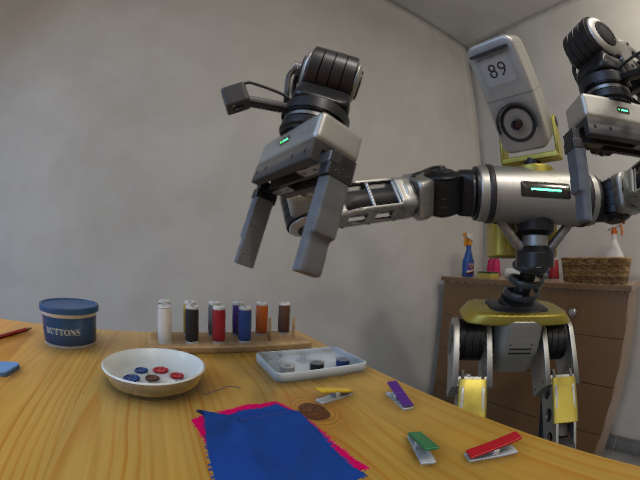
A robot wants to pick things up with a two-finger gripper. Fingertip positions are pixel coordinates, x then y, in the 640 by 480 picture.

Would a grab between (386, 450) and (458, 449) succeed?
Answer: Yes

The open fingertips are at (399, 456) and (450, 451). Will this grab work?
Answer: Yes

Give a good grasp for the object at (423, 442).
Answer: [[400, 448], [440, 444]]

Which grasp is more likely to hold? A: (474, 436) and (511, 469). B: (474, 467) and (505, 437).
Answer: A

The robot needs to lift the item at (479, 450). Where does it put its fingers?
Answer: [[484, 441], [501, 462]]

